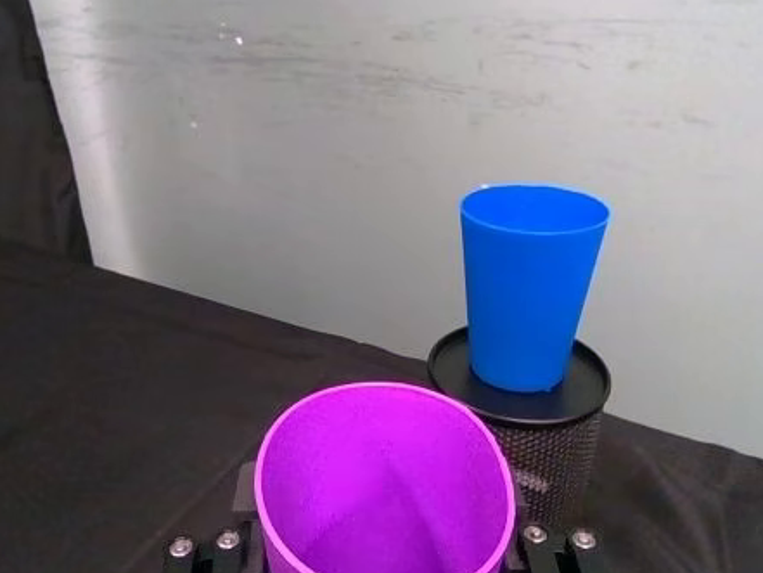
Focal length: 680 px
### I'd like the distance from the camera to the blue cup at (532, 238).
27.0 cm

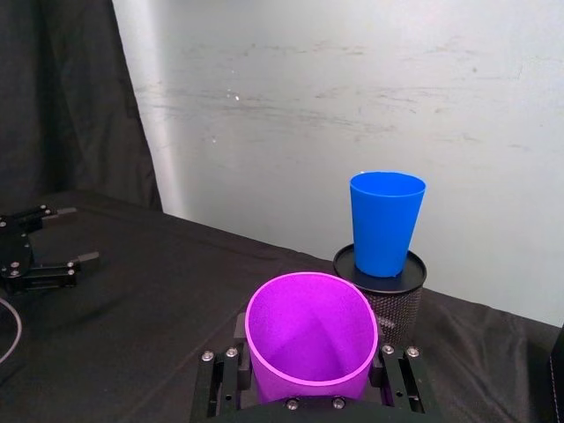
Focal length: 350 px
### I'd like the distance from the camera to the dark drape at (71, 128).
80.8 cm

